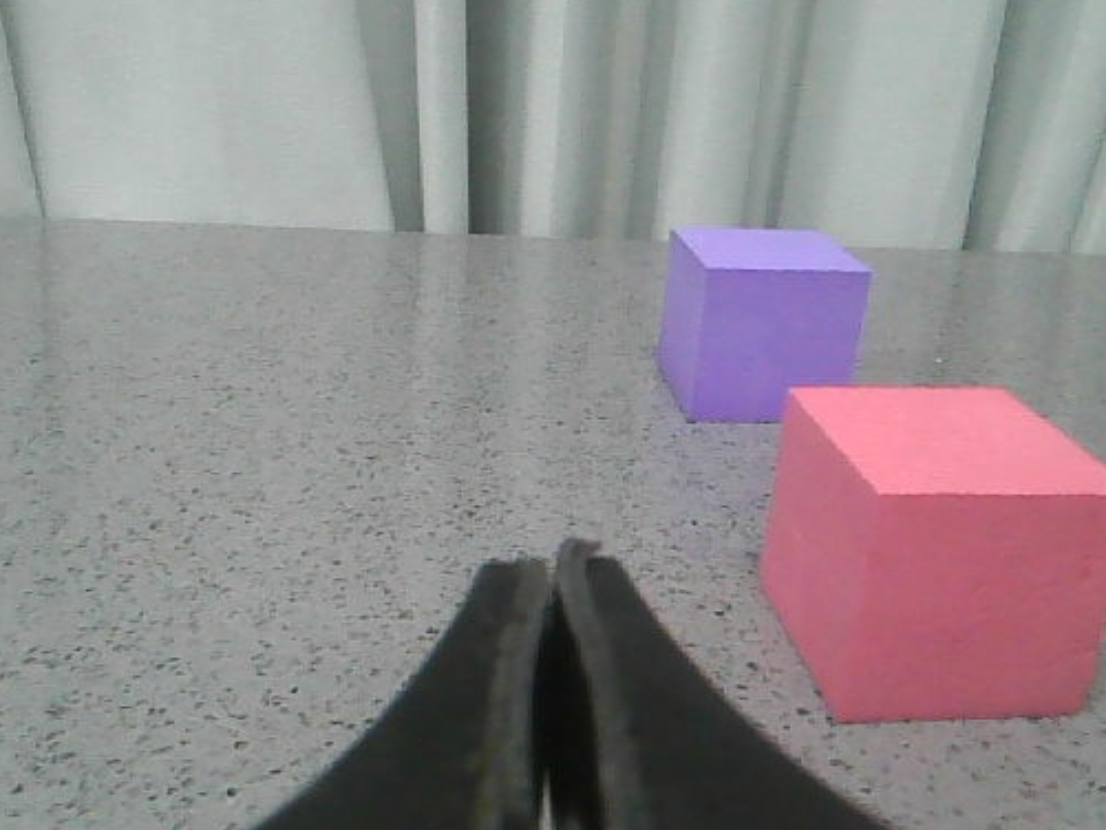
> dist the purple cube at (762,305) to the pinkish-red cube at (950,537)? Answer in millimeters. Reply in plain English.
The purple cube at (762,305) and the pinkish-red cube at (950,537) sit about 166mm from each other.
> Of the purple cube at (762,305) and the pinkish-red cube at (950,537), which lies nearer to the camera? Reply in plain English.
Between the purple cube at (762,305) and the pinkish-red cube at (950,537), the one closer to the camera is the pinkish-red cube.
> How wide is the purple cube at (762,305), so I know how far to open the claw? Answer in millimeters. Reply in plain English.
Measured across, the purple cube at (762,305) comes to 77mm.
